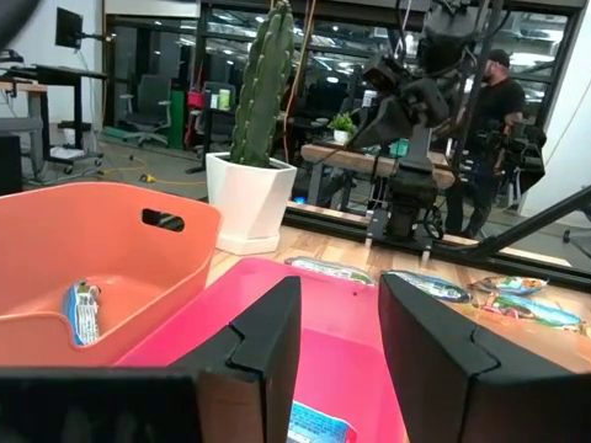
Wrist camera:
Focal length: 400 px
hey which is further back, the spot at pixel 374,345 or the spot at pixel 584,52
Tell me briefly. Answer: That's the spot at pixel 584,52.
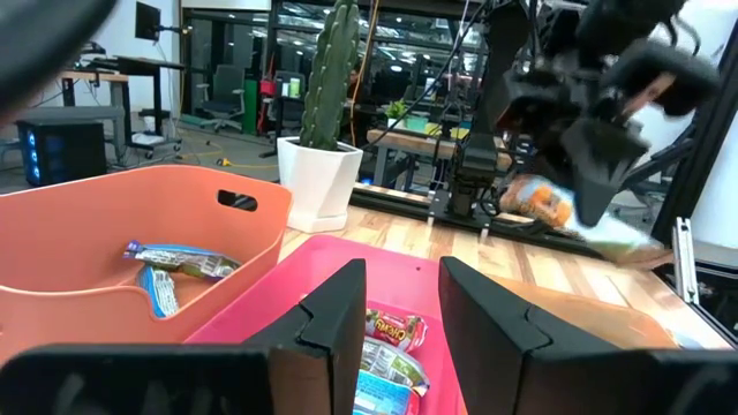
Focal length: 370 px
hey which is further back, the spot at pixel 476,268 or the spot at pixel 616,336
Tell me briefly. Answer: That's the spot at pixel 476,268.
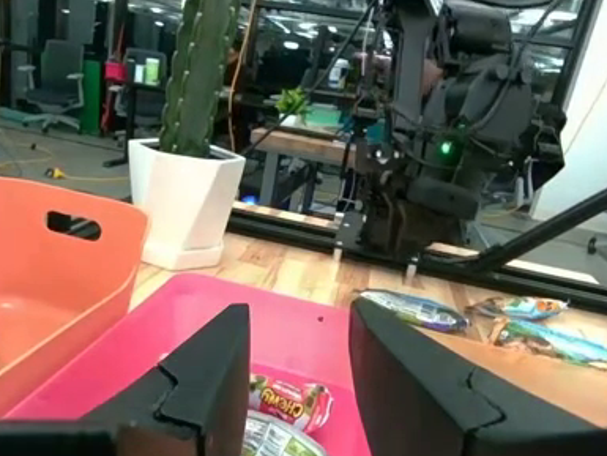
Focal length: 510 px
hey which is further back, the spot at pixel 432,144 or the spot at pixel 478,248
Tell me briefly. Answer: That's the spot at pixel 478,248.
